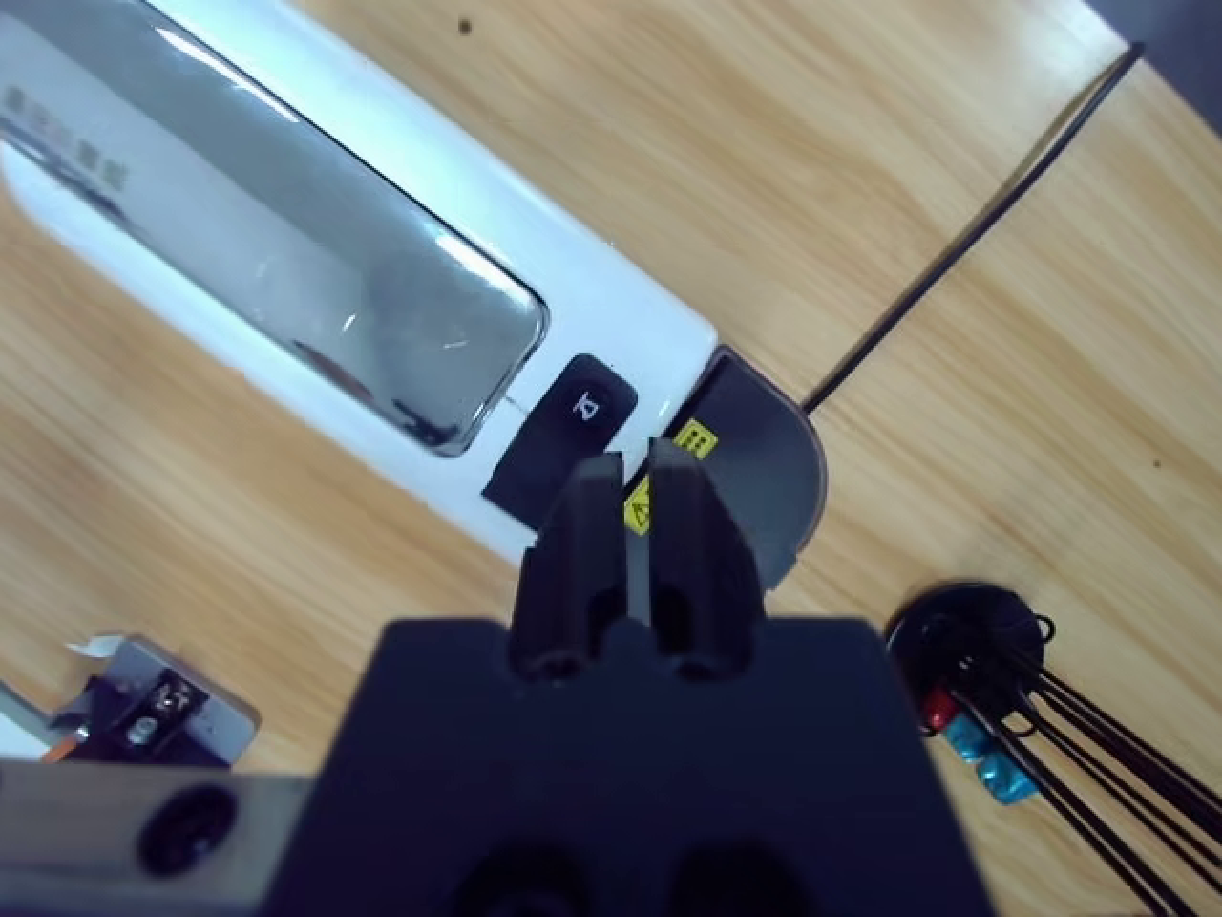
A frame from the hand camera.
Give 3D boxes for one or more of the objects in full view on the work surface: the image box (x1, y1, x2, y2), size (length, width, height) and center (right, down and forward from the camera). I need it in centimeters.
- blue plastic wrapper: [943, 714, 1037, 806], [2.1, 1.5, 10.3], [21.7, 17.0, 33.6] cm

